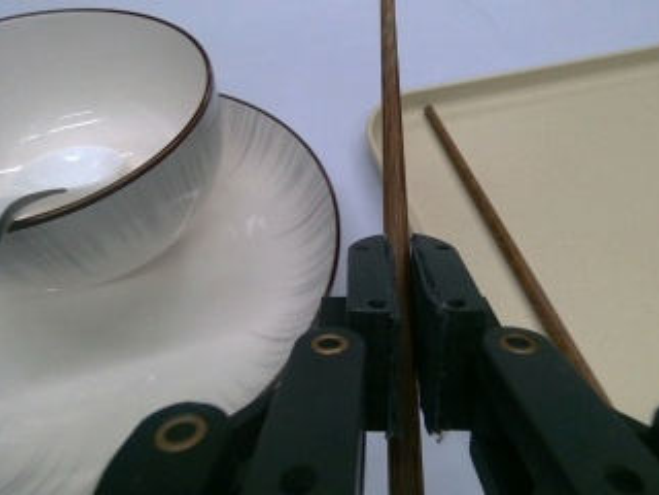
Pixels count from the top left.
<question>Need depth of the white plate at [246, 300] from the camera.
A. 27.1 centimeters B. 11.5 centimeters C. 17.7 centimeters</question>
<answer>C</answer>
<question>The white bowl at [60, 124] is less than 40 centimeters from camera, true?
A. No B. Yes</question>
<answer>B</answer>
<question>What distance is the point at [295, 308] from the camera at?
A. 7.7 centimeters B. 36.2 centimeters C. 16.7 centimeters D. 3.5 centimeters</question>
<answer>C</answer>
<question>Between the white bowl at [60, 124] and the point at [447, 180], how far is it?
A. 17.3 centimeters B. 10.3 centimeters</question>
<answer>A</answer>
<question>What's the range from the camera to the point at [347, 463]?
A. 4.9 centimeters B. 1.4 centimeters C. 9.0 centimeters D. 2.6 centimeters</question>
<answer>A</answer>
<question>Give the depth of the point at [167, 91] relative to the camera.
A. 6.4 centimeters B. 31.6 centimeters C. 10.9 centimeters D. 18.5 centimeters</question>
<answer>D</answer>
